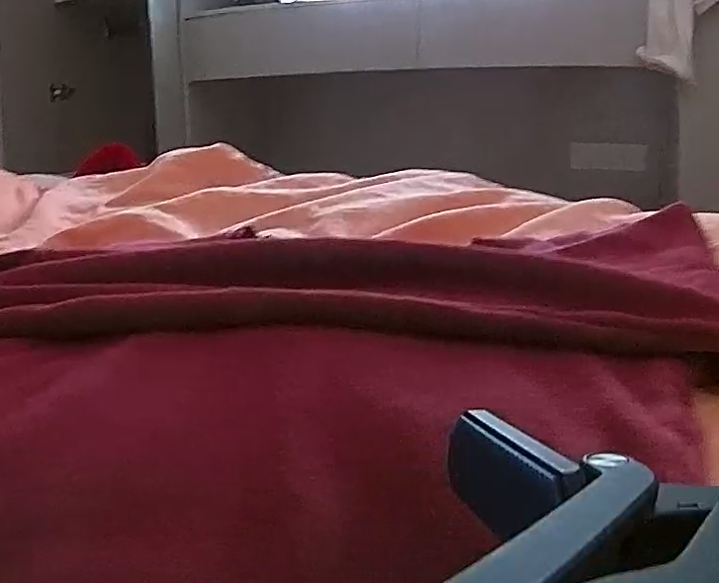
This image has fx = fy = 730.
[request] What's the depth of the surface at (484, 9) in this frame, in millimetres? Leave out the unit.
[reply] 1697
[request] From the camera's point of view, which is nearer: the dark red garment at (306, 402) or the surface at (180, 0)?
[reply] dark red garment at (306, 402)
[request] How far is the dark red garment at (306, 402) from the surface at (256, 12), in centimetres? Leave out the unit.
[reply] 187.0
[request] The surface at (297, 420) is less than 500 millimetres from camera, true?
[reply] yes
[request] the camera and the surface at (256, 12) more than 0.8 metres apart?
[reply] yes
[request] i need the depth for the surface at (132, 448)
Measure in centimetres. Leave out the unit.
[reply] 17.6
